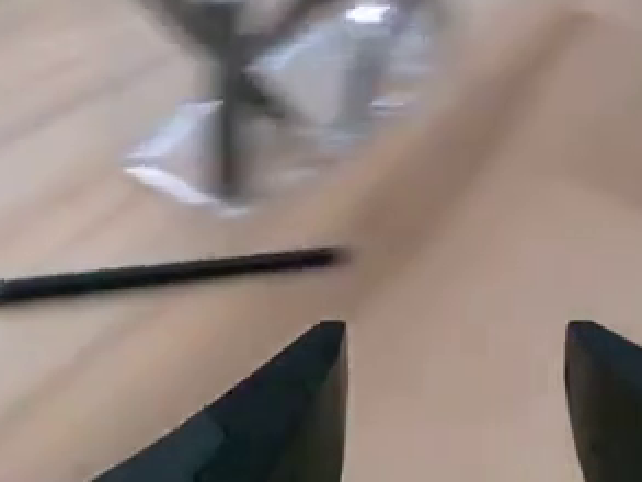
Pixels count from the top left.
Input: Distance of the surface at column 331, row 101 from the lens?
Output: 30.1 centimetres or so.
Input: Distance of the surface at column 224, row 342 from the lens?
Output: 20.8 centimetres or so.
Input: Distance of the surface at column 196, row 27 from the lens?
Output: 23.6 centimetres or so.
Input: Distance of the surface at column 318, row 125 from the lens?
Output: 29.0 centimetres or so.
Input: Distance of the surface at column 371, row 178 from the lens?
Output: 26.8 centimetres or so.
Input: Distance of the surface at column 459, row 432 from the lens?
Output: 19.0 centimetres or so.
